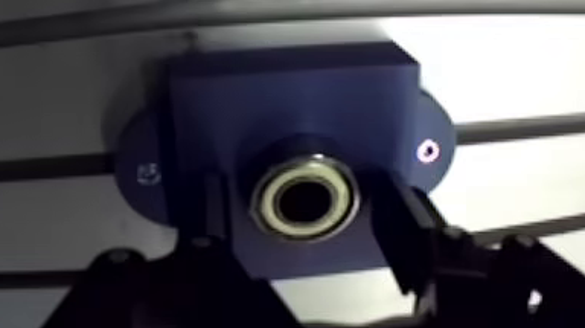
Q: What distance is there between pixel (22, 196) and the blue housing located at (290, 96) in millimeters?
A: It's about 105 mm.
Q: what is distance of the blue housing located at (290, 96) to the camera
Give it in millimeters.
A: Looks like 172 mm.
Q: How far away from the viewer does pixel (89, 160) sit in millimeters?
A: I'd say 199 mm.
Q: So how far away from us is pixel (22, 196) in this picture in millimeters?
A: Maybe 196 mm.
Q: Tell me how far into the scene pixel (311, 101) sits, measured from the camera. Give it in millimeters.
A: 173 mm from the camera.
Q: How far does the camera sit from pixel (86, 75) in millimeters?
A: Roughly 180 mm from the viewpoint.
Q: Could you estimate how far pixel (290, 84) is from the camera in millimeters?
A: The camera is 170 mm from pixel (290, 84).
